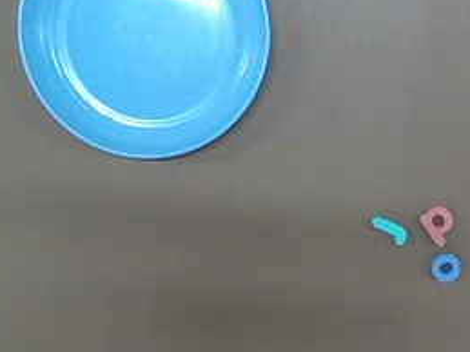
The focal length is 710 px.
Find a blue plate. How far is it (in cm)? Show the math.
Position in the image: (142, 6)
Opposite edges: (19, 31), (269, 31)
Size in pixels = 269 - 19 = 250 px
Physical size: about 19.9 cm
Depth = focal length * physical size / size in pixels = 710 * 19.9 / 250 = 56.5 cm
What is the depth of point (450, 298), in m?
0.619
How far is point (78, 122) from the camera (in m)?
0.573
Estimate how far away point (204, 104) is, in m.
0.582
